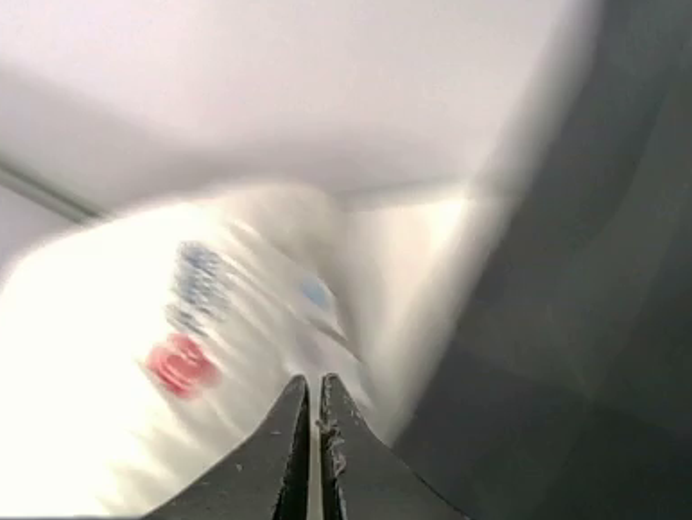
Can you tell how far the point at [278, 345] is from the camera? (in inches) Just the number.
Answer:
22.4
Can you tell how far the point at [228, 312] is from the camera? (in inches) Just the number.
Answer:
22.0
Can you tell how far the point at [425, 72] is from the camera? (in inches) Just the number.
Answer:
22.1
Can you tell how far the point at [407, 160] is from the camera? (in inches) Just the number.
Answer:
27.2
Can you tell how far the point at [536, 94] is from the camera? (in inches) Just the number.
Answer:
21.8
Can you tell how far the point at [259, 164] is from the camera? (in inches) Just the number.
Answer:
30.4
